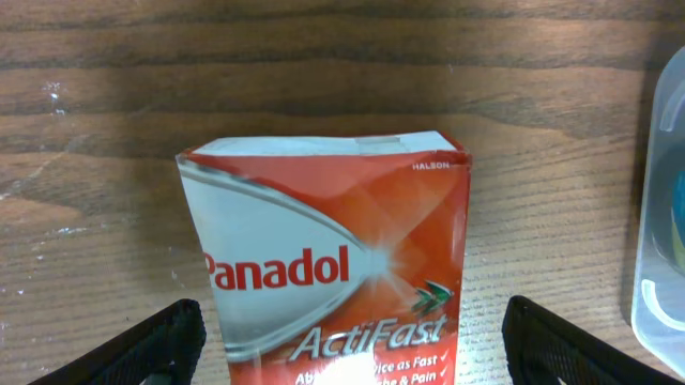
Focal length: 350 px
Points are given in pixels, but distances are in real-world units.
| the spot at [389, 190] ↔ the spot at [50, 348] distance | 5.2 in |
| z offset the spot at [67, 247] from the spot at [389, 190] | 1.2 in |
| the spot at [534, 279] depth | 5.0 in |
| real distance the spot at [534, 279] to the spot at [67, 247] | 6.4 in |
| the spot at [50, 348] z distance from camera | 4.7 in |
